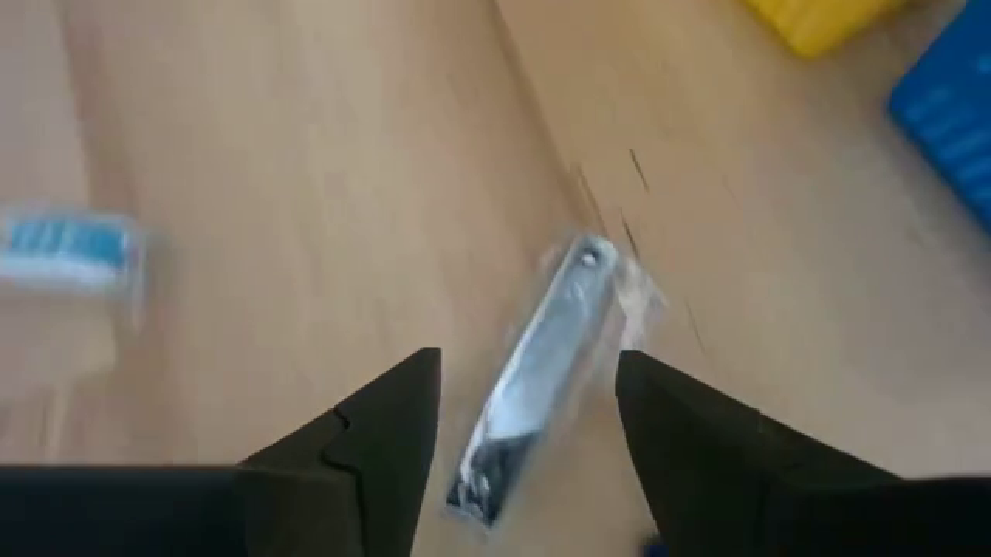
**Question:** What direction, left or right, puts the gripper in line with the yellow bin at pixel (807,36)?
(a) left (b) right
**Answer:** (b)

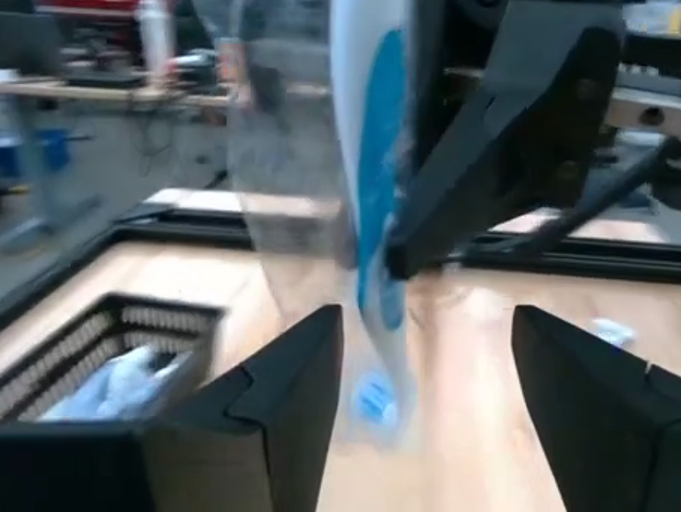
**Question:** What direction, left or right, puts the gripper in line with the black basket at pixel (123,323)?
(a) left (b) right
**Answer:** (a)

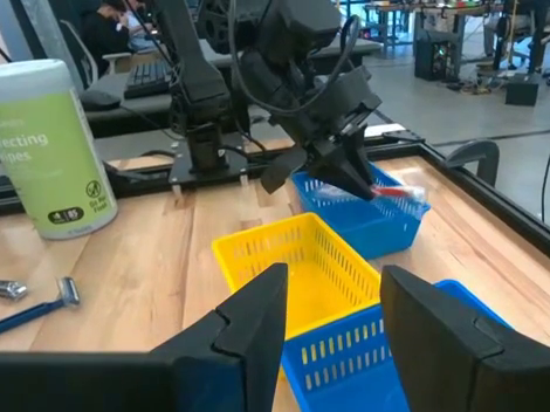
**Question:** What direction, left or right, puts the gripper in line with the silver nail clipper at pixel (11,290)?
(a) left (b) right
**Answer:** (a)

